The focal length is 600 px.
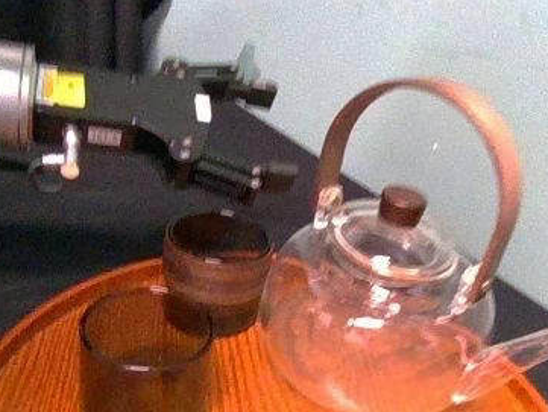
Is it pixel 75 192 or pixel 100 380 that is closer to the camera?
pixel 100 380

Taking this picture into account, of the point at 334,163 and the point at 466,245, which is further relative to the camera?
the point at 466,245

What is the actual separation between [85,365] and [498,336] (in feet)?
1.013

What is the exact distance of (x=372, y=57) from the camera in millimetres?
639

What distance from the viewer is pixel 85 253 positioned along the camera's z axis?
46.4cm

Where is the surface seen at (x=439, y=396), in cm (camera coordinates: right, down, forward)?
(9.3, 10.7, 32.3)

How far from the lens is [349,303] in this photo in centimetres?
32.6

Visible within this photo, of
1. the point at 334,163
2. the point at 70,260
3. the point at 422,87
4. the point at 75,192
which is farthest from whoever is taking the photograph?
the point at 75,192

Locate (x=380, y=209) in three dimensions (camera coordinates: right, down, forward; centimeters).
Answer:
(6.1, 0.2, 34.4)

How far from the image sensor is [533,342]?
298mm

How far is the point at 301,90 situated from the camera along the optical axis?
746mm

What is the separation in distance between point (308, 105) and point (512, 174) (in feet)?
1.540

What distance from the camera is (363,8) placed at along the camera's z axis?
64.1 cm

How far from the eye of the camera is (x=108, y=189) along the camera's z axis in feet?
1.856

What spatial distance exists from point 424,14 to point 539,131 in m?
0.166

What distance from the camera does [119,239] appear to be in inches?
19.28

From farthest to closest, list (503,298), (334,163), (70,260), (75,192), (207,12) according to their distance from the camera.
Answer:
(207,12)
(75,192)
(503,298)
(70,260)
(334,163)

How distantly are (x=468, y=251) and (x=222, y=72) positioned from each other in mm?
300

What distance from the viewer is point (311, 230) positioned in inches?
14.90

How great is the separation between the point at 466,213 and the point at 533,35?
167mm

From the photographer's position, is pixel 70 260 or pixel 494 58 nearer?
pixel 70 260

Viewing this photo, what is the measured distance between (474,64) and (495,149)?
0.923 feet

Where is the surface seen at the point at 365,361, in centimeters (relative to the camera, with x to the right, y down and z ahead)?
(5.0, 8.5, 31.9)
